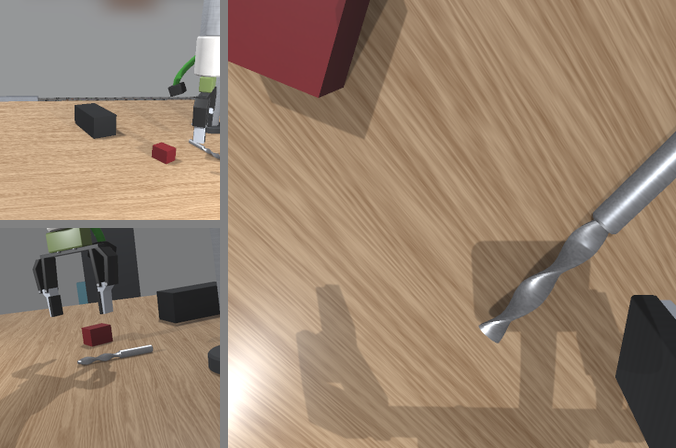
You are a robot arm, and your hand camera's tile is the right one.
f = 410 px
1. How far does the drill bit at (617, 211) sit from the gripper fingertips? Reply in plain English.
The separation between the fingertips and the drill bit at (617, 211) measures 92 mm.
